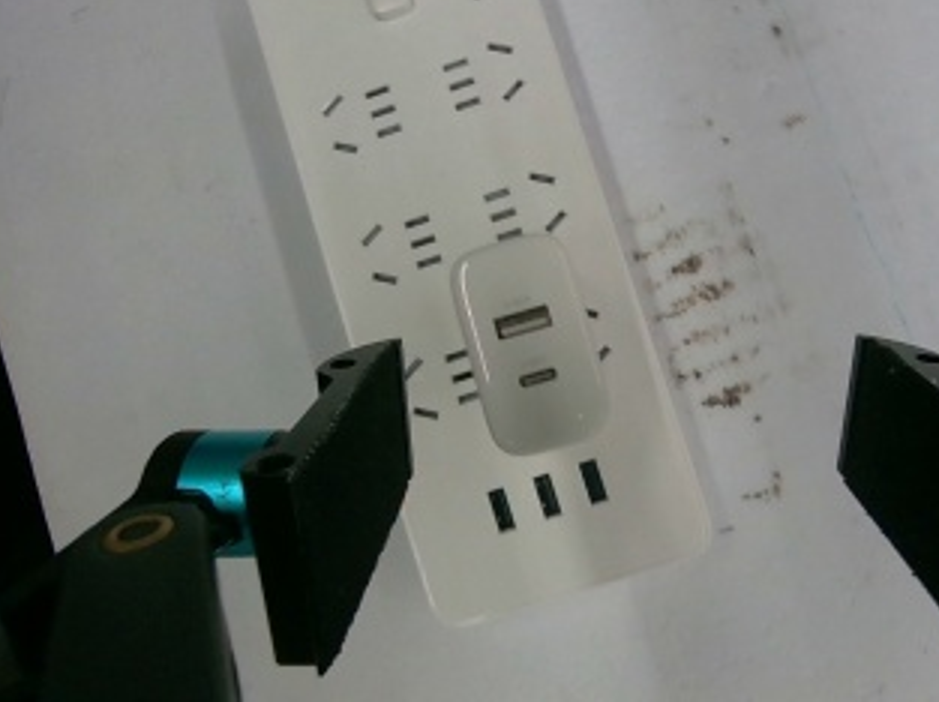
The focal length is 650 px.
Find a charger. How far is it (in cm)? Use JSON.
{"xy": [532, 361], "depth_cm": 19.0}
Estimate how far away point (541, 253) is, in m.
0.19
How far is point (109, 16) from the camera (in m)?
0.23
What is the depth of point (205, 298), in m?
0.23
